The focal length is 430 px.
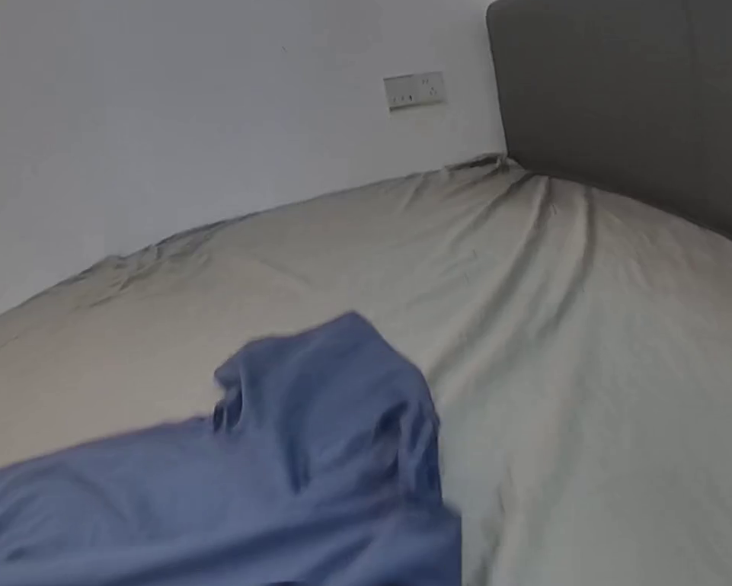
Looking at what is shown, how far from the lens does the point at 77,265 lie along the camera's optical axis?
115.7 cm

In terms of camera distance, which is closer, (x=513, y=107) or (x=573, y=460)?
(x=573, y=460)

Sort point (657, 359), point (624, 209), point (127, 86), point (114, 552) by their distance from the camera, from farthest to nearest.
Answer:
point (127, 86), point (624, 209), point (657, 359), point (114, 552)

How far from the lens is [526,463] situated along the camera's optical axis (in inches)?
10.50

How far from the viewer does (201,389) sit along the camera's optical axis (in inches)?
16.97

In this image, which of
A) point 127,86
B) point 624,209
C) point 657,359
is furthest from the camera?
point 127,86

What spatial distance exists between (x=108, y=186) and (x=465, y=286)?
1.085m

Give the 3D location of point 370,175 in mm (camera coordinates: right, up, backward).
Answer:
(15, 351, -1276)

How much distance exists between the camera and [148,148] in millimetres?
1103

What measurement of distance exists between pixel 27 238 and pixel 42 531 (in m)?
1.175

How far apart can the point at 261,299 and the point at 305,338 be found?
0.619ft

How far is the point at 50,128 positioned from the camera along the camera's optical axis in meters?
0.998

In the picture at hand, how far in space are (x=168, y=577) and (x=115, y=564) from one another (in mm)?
54

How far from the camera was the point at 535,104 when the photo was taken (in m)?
1.034

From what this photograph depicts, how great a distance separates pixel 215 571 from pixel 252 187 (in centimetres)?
112.5

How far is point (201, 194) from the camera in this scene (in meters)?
1.188

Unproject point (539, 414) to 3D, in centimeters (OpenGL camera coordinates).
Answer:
(13.5, -8.8, -30.8)

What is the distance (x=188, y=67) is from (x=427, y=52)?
65.9cm

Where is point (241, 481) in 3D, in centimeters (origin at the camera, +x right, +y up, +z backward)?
(-9.6, -14.1, -29.8)

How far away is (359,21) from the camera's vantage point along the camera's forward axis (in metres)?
1.102

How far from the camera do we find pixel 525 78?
3.420 feet

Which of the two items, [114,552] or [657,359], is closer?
[114,552]

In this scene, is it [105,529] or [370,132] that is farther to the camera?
[370,132]
